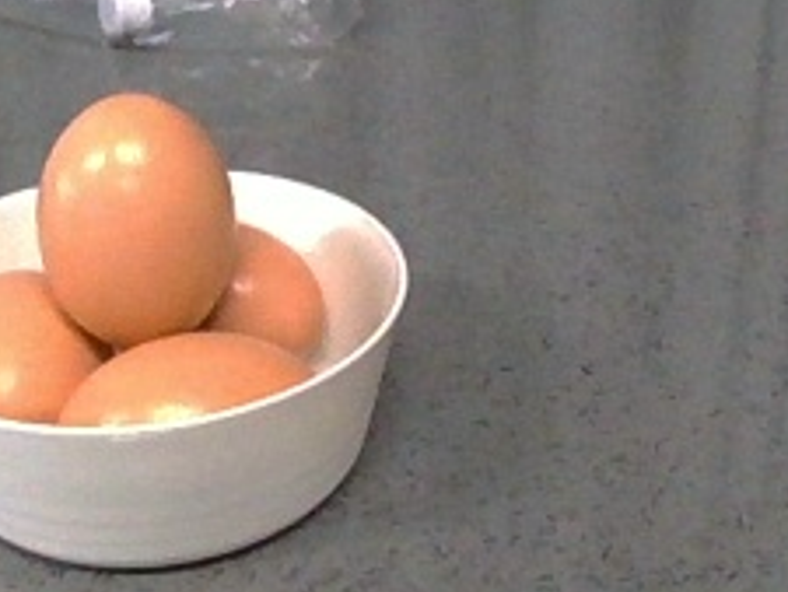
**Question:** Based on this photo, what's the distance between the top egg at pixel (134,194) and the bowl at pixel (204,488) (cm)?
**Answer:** 6.2 cm.

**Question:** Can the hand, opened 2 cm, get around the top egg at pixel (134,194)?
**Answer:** Nope.

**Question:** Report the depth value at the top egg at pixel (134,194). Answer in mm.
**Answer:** 287 mm.

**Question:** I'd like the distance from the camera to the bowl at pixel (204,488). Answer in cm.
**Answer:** 27.6 cm.

